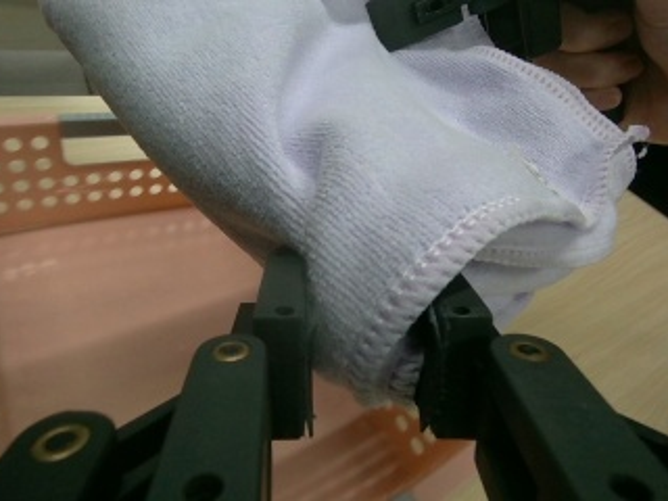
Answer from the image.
deeper object, the spot at x=157, y=259 vs the spot at x=660, y=385 = spot at x=660, y=385
the spot at x=656, y=353 vs the spot at x=287, y=389 nearer camera = spot at x=287, y=389
depth reading for the spot at x=232, y=182 (millimeters) = 104
range to the spot at x=376, y=397 (millimeters) = 95
the spot at x=30, y=376 distance from lens (millimeters) = 249
real distance the spot at x=287, y=389 to the spot at x=232, y=182 (millimeters) = 50
